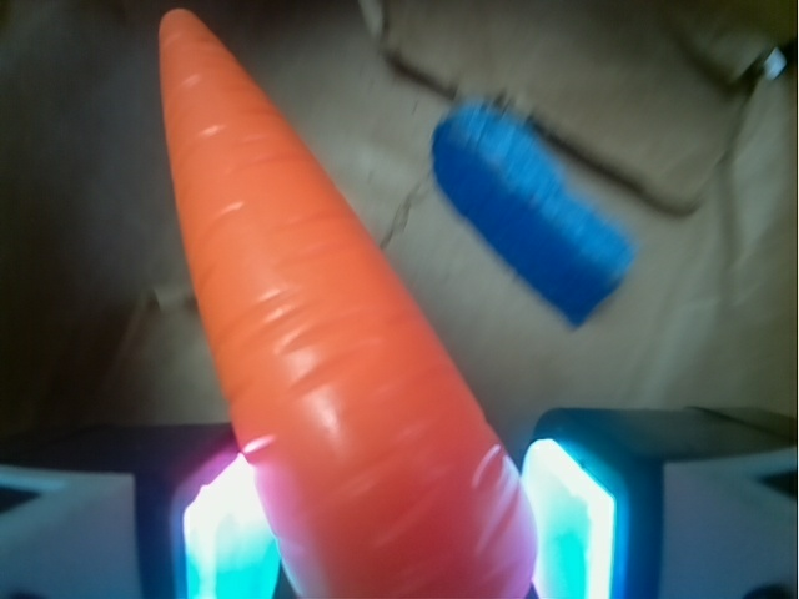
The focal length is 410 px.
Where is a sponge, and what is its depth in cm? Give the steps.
Location: (495, 171)
Edges: (446, 119), (611, 292)
Apparent span = √((611 − 446)² + (292 − 119)²) = 239 px
Real span ≈ 6.9 cm
Depth = focal length × real span / apparent span = 410 × 6.9 / 239 = 11.8 cm
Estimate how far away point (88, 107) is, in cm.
11.9
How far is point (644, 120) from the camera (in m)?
0.135
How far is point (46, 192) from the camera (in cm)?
11.7
